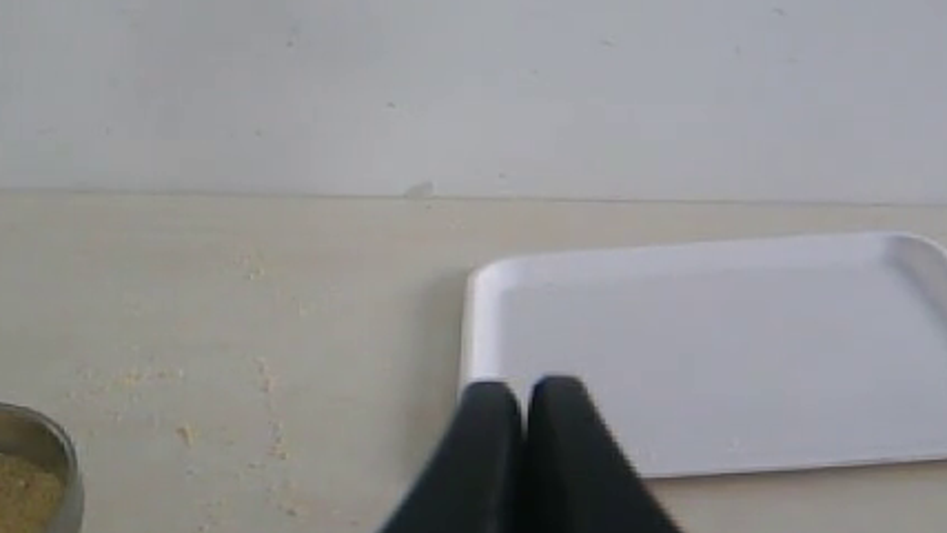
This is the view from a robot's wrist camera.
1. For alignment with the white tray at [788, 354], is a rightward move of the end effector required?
yes
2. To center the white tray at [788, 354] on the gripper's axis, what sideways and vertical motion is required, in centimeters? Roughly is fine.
It's 13 cm to the right and 20 cm down in the gripper's frame.
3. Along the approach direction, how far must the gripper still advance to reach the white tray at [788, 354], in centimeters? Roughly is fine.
Close to 36 cm.
